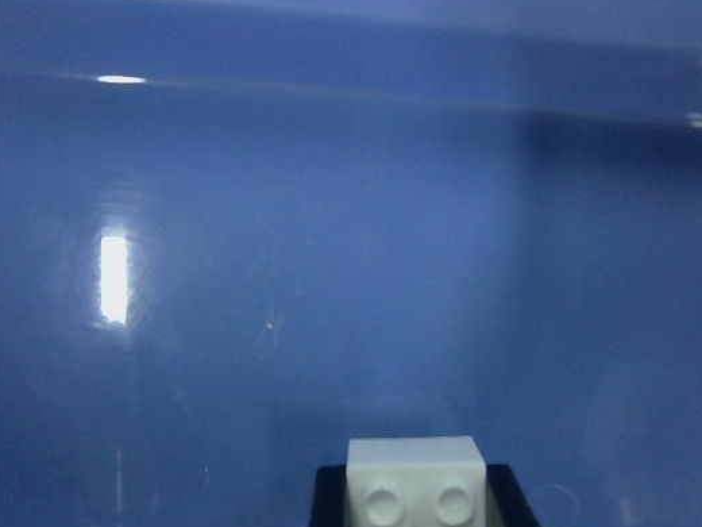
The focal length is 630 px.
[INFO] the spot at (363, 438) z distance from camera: 0.170 metres
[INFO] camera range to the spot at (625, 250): 0.169 metres
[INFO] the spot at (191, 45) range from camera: 0.146 metres
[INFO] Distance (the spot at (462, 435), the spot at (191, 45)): 0.121 metres
